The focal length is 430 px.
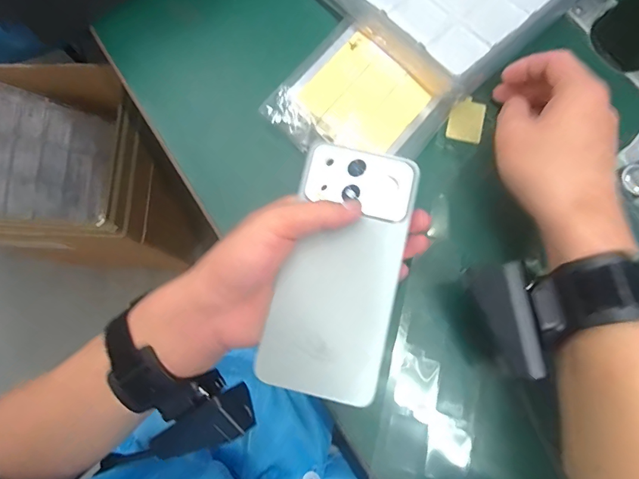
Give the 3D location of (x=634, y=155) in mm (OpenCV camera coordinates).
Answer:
(240, -64, 339)

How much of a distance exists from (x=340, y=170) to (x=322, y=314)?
0.093m

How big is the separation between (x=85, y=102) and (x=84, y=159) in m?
0.112

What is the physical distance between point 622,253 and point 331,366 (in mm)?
166

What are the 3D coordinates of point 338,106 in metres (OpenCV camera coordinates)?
(0.015, -0.107, 0.345)

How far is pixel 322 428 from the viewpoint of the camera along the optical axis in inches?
16.75

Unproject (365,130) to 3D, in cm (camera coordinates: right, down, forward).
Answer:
(3.6, -8.6, 34.1)

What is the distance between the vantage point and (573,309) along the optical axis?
0.230 meters

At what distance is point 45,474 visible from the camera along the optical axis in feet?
0.890

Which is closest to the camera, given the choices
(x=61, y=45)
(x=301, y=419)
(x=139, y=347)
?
(x=139, y=347)

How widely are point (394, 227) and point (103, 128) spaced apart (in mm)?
767

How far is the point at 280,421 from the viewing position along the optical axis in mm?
424

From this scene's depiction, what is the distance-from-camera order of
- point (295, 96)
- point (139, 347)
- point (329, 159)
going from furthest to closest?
point (295, 96)
point (329, 159)
point (139, 347)

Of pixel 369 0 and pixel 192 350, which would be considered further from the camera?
pixel 369 0

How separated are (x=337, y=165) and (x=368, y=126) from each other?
8.0 cm

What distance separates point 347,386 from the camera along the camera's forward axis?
0.839ft

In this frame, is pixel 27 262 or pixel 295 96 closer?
pixel 295 96

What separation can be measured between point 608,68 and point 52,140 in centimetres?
85.4

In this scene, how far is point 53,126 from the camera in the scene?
2.542 feet

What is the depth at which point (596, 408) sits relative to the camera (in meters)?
0.226

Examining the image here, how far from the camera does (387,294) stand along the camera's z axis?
0.268 m

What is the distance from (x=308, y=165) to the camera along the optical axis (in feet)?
0.917

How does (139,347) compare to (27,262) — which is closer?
(139,347)
